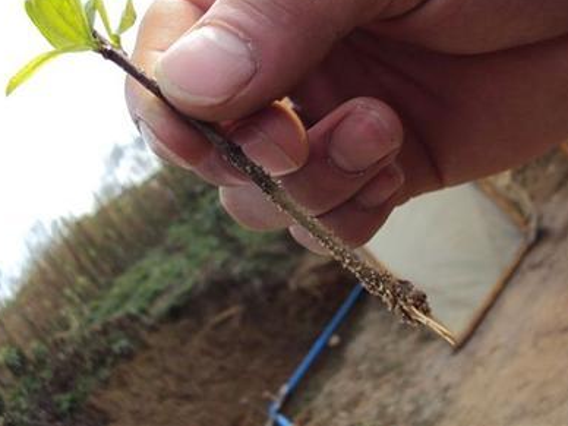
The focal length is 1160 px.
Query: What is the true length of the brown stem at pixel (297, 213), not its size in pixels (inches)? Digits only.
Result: 3.6
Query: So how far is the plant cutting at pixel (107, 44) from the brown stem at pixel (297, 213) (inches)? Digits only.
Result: 1.9
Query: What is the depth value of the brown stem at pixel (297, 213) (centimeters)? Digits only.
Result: 22.4
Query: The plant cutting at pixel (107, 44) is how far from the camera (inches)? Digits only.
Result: 8.6
